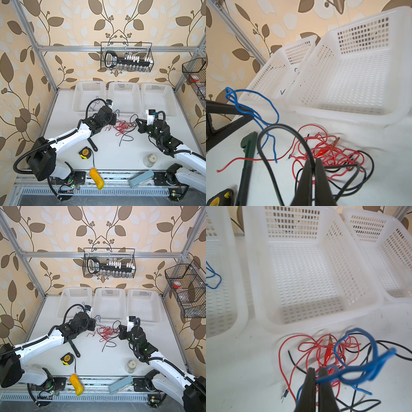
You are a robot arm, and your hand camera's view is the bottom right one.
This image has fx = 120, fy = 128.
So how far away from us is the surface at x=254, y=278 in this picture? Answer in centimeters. ~20.1 centimeters.
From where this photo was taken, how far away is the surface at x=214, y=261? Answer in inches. ~12.6 inches.
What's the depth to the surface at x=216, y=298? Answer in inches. ~11.0 inches.
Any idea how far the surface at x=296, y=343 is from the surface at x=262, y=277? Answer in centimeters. ~15.5 centimeters.
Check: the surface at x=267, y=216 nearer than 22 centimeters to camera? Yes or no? No.
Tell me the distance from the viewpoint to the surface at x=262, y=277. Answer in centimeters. ~23.5 centimeters.
